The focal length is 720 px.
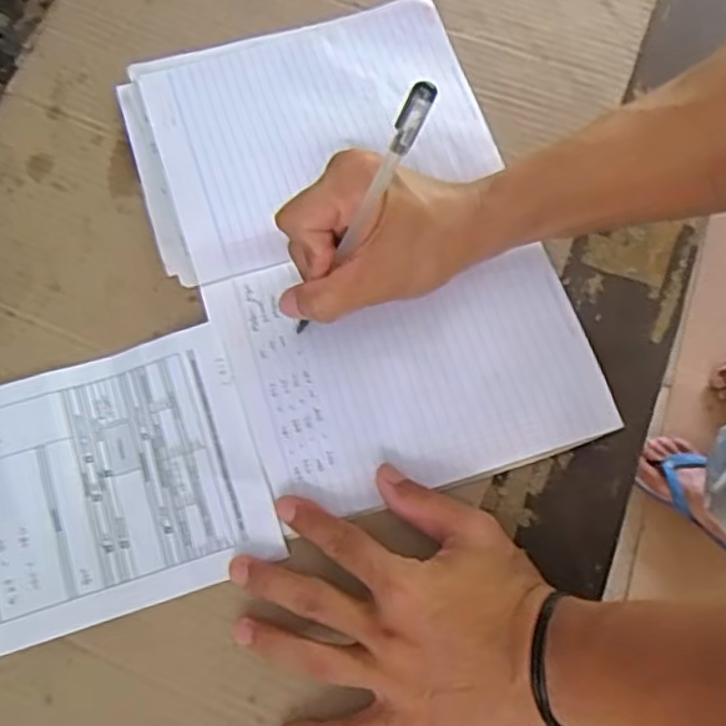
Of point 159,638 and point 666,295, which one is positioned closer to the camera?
point 159,638

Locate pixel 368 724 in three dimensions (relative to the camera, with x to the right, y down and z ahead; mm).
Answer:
(2, 180, 360)

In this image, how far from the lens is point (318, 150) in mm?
464

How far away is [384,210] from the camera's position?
372mm

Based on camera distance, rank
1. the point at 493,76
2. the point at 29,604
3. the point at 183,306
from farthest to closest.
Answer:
the point at 493,76, the point at 183,306, the point at 29,604

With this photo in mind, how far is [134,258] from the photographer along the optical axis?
444 millimetres

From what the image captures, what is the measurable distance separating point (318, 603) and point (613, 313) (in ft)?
0.810

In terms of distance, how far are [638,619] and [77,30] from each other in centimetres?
48.9

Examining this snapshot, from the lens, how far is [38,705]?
0.374m

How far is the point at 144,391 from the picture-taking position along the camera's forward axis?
422 mm

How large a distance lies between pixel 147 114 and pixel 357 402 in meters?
0.239

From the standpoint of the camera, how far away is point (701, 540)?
1.213m

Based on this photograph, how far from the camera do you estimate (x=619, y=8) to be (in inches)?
20.16

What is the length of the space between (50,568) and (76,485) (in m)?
0.047

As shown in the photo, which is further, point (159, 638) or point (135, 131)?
point (135, 131)

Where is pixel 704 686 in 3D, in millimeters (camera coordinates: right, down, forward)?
(113, 108, 249)

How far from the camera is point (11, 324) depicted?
42.9cm

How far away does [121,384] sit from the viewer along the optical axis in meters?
0.422

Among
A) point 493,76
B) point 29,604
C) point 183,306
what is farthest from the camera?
point 493,76

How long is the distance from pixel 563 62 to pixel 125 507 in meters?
0.407

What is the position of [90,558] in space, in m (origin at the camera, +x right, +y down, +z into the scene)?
(-0.153, 0.109, 0.393)

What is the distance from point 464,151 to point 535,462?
0.203 meters
